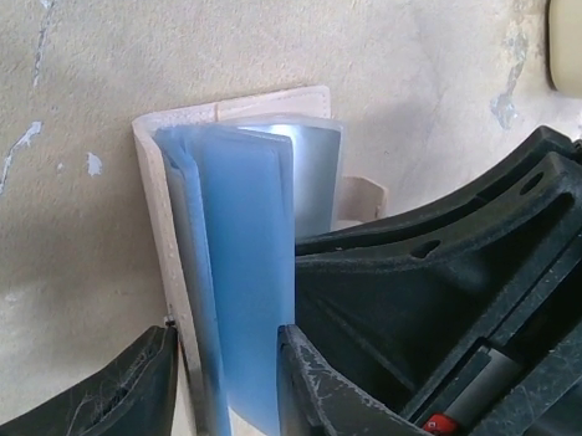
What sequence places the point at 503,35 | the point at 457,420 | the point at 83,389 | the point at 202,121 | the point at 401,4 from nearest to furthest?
the point at 83,389
the point at 457,420
the point at 202,121
the point at 401,4
the point at 503,35

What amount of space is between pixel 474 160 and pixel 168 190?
0.25m

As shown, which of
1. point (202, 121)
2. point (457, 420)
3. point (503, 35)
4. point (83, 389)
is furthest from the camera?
point (503, 35)

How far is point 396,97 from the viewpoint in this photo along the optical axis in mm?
268

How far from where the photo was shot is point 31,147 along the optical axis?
0.15m

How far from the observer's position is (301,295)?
0.574ft

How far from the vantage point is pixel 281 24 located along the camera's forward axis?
0.21 metres

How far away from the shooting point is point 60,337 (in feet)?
0.56

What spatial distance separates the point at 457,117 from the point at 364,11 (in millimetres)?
99

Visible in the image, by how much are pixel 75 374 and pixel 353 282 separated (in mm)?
100

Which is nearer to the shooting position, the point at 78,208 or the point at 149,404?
the point at 149,404

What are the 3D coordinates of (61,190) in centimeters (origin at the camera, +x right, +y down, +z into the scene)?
(-7.1, -0.8, 16.1)

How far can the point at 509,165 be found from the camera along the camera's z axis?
174 millimetres

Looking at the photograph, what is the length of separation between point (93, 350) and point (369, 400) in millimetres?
122

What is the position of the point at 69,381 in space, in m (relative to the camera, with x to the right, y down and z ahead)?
(-0.076, 0.056, 0.176)

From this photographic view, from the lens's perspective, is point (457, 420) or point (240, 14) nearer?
point (457, 420)

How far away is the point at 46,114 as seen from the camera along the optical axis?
15.4 centimetres

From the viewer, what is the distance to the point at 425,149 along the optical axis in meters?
0.30

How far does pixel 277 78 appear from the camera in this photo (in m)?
0.21

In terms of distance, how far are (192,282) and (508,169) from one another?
0.10 m

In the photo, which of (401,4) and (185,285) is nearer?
(185,285)

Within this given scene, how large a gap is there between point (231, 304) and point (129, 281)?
56 millimetres

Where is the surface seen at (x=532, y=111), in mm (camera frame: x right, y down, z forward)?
(162, -71, 375)
